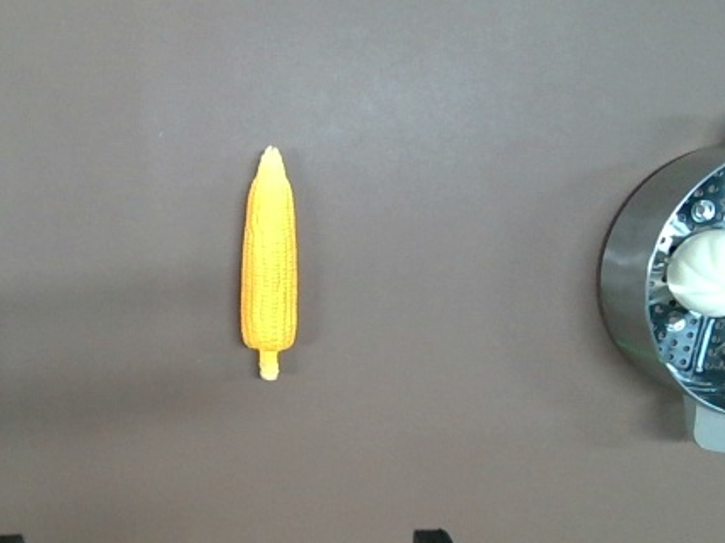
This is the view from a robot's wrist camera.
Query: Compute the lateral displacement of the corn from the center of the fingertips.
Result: 16 millimeters to the right
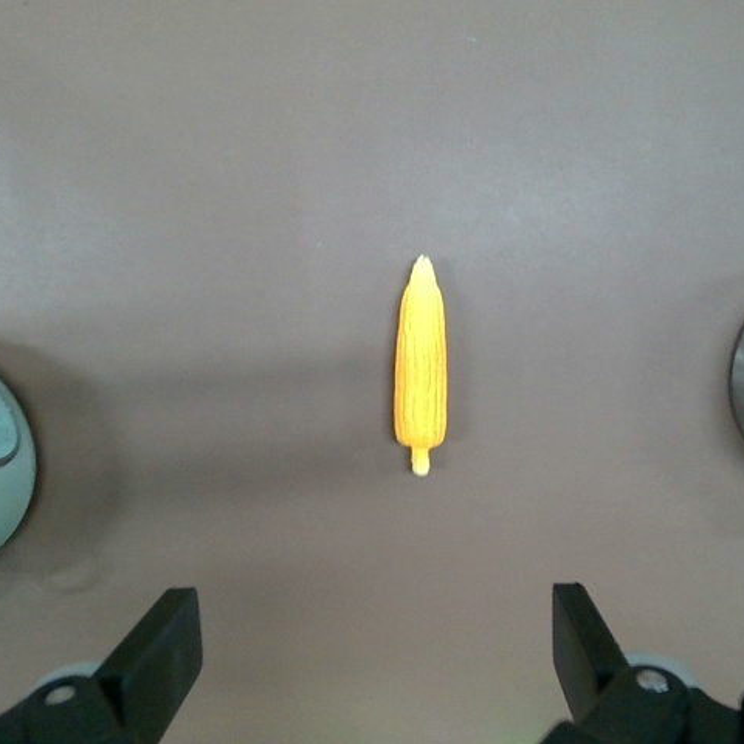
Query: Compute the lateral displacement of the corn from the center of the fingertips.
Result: 16 millimeters to the right
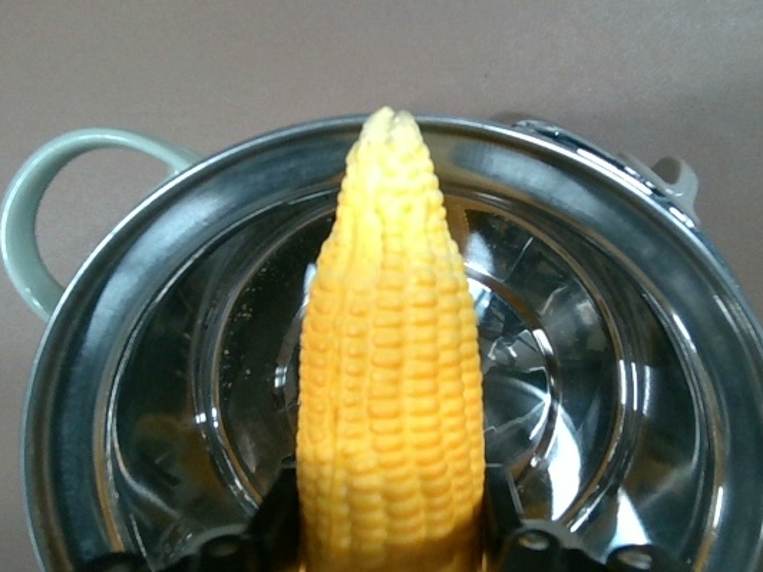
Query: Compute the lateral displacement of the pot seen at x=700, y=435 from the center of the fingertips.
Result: 96 millimeters to the right
